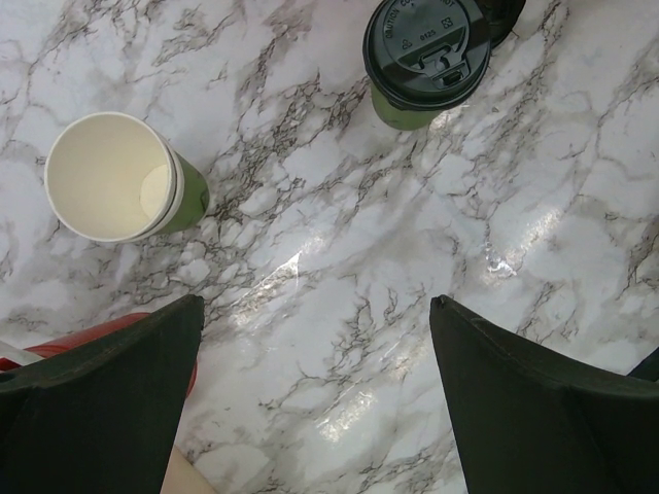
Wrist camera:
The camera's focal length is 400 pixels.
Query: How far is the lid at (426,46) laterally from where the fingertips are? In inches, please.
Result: 2.8 inches right
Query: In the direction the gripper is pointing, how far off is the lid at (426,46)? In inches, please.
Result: 7.9 inches
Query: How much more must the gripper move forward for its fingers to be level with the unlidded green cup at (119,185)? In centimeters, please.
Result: 17.9 centimeters
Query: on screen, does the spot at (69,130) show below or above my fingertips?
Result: above
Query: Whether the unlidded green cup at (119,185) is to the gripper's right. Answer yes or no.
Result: no
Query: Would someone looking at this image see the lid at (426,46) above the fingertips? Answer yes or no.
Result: yes
